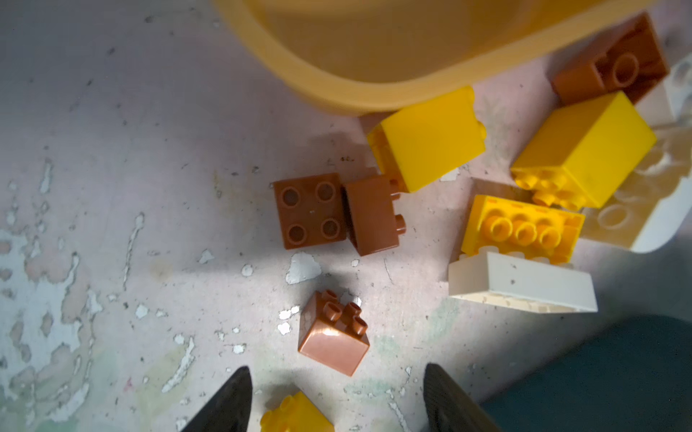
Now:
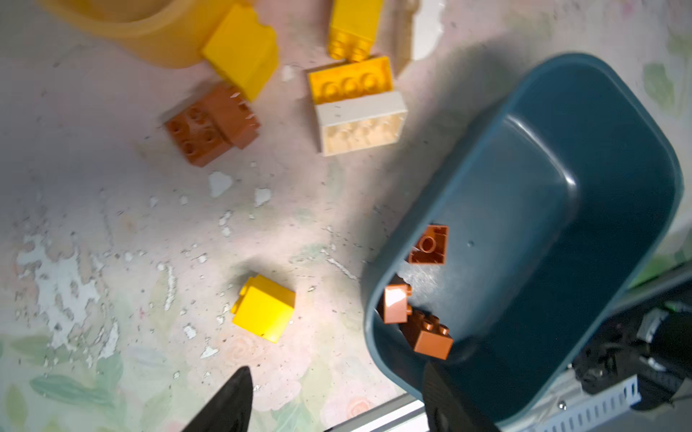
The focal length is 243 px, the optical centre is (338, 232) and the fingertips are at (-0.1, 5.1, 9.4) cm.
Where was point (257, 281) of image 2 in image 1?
[301, 399]
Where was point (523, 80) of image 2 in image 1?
out of view
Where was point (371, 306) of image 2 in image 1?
out of view
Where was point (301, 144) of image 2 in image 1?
[424, 263]
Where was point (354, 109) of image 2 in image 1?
[532, 280]
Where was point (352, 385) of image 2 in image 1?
out of view
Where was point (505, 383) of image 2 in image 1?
out of view
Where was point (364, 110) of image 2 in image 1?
[546, 289]
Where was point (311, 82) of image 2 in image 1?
[481, 203]
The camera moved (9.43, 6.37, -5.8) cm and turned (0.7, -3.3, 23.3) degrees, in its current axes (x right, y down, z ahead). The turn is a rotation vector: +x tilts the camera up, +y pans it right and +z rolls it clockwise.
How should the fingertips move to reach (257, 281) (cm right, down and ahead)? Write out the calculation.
In image 1: (301, 399)
Lens distortion: small
Without the rotation = (301, 399) rotated by (-0.7, 3.3, -23.3) degrees = (385, 402)
Disparity in x = 385 - 257 = 128 px
Pixels from centre = 385 - 338 = 47 px
Depth = (focal length * move right - pixels from centre * move ahead) / disparity = (243 * 9.43 - 47 * (-5.8)) / 128 = (2291.49 - (-272.6)) / 128 = 2564.09 / 128 = 20.0 cm
Right of the camera ~ -6.6 cm
Down from the camera ~ 3.7 cm
From the fingertips = (right, down, depth) - fingertips = (-6.6, 3.7, 20.0) - (-0.1, 5.1, 9.4) = (-6.5, -1.4, 10.6) cm
Between the fingers? no
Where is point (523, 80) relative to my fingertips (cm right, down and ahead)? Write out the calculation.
In image 1: out of view, so can't triangulate
Depth ~ 15.1 cm
Right of the camera ~ 11.6 cm
Down from the camera ~ -8.9 cm
From the fingertips = (right, down, depth) - fingertips = (11.6, -8.9, 15.1) - (-0.1, 5.1, 9.4) = (11.7, -14.0, 5.7) cm
Between the fingers? no
